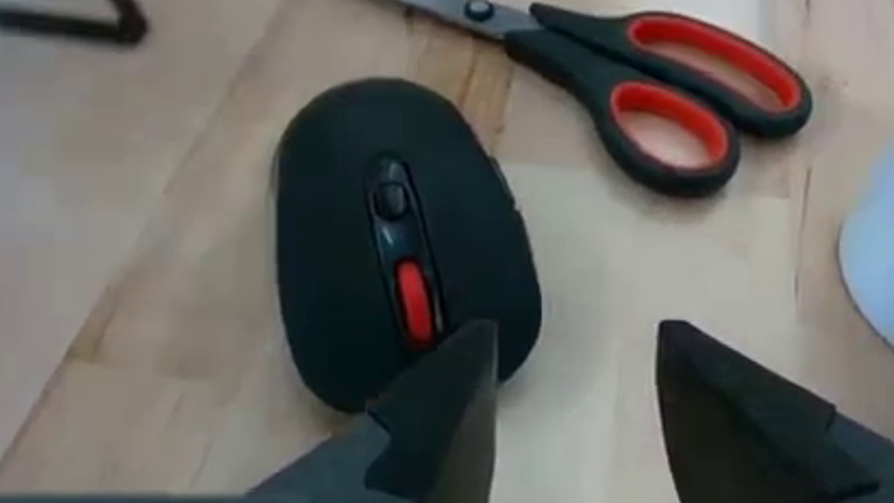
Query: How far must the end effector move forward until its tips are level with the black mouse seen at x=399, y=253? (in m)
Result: 0.052
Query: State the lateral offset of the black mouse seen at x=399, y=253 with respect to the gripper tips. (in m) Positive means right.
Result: -0.036
